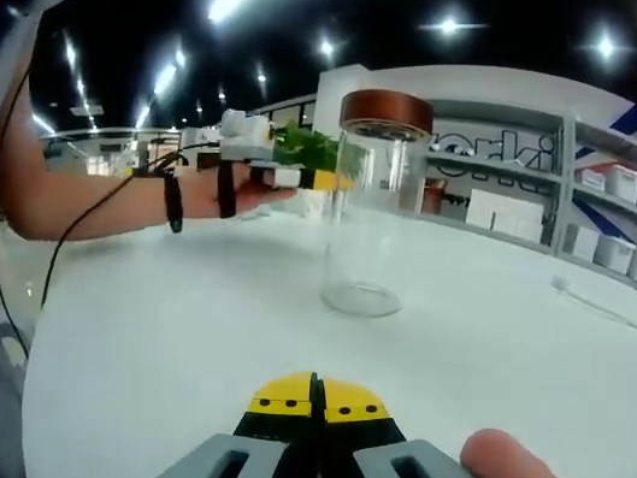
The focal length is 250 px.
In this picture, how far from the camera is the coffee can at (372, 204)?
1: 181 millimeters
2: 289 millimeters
1

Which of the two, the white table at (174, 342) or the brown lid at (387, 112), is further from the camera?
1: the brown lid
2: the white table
1

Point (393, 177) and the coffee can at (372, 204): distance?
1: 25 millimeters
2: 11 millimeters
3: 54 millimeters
1

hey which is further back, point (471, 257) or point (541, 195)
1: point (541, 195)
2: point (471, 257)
1

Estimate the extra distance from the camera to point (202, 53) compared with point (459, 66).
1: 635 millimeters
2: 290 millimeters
1

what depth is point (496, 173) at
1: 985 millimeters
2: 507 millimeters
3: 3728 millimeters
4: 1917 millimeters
4

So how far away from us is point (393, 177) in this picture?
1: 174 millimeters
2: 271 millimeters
1

